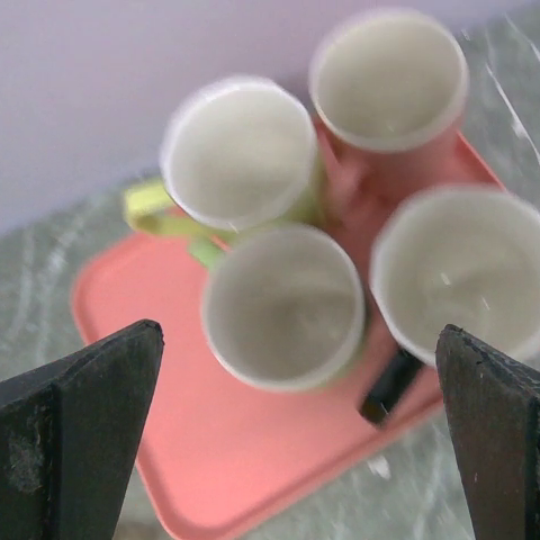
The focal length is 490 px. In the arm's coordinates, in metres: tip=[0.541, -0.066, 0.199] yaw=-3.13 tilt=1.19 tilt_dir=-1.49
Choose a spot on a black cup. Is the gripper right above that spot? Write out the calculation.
Black cup: at (470, 271)
Where the gripper would land: (334, 361)
Gap right in the picture ≈ 0.068 m
Gap up in the picture ≈ 0.048 m
Picture right, in the arm's axes = (cos(yaw), sin(yaw)) = (cos(-3.13), sin(-3.13)) = (-1.000, -0.012)
Picture up, in the arm's axes = (-sin(yaw), cos(yaw)) = (0.012, -1.000)
Move = gap right · picture right + gap up · picture up = 0.068 · (-1.000, -0.012) + 0.048 · (0.012, -1.000) = (-0.067, -0.049) m
Target = tip + move = (0.541, -0.066) + (-0.067, -0.049) = (0.474, -0.115) m
Length of the move = √((-0.067)² + (-0.049)²) = 0.083 m
Lined up (within 0.02 m)? 0.083 ≥ 0.02, so no
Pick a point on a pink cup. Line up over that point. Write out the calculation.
Pink cup: at (388, 79)
Where the gripper would land: (334, 361)
Gap right in the picture ≈ 0.030 m
Gap up in the picture ≈ 0.158 m
Picture right, in the arm's axes = (cos(yaw), sin(yaw)) = (cos(-3.13), sin(-3.13)) = (-1.000, -0.012)
Picture up, in the arm's axes = (-sin(yaw), cos(yaw)) = (0.012, -1.000)
Move = gap right · picture right + gap up · picture up = 0.030 · (-1.000, -0.012) + 0.158 · (0.012, -1.000) = (-0.028, -0.158) m
Target = tip + move = (0.541, -0.066) + (-0.028, -0.158) = (0.513, -0.224) m
Length of the move = √((-0.028)² + (-0.158)²) = 0.160 m
Lined up to begin with (within 0.02 m)? 0.160 ≥ 0.02, so no
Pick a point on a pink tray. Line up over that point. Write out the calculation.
Pink tray: at (179, 451)
Where the gripper would land: (334, 361)
Gap right in the picture ≈ -0.122 m
Gap up in the picture ≈ -0.048 m
Picture right, in the arm's axes = (cos(yaw), sin(yaw)) = (cos(-3.13), sin(-3.13)) = (-1.000, -0.012)
Picture up, in the arm's axes = (-sin(yaw), cos(yaw)) = (0.012, -1.000)
Move = gap right · picture right + gap up · picture up = -0.122 · (-1.000, -0.012) + (-0.048) · (0.012, -1.000) = (0.121, 0.049) m
Target = tip + move = (0.541, -0.066) + (0.121, 0.049) = (0.662, -0.017) m
Length of the move = √(0.121² + 0.049²) = 0.131 m
Lined up to begin with (within 0.02 m)? 0.131 ≥ 0.02, so no
